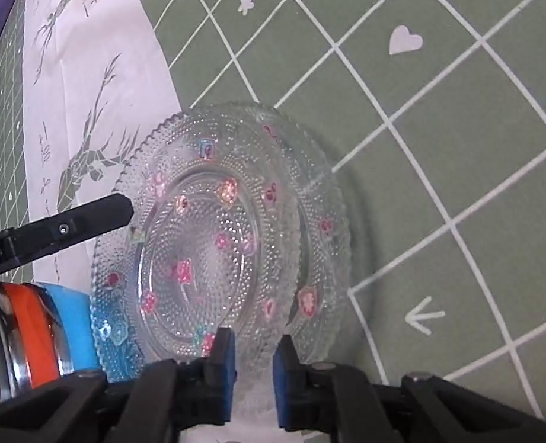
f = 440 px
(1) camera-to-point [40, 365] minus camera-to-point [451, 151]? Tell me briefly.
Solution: Around 4.8 cm deeper.
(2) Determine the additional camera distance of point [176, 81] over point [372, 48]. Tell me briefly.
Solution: By about 9.8 cm.
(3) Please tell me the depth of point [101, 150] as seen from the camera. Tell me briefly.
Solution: Roughly 34.0 cm from the viewpoint.
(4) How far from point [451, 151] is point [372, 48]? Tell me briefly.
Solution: Just about 5.8 cm.
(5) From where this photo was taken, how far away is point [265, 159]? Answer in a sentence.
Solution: Point [265, 159] sits about 17.4 cm away.
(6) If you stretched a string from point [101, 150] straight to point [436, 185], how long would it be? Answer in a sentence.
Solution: It's about 27.6 cm.
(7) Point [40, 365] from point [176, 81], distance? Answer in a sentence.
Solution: I get 19.0 cm.
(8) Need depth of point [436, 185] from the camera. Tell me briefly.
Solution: Looks like 15.4 cm.
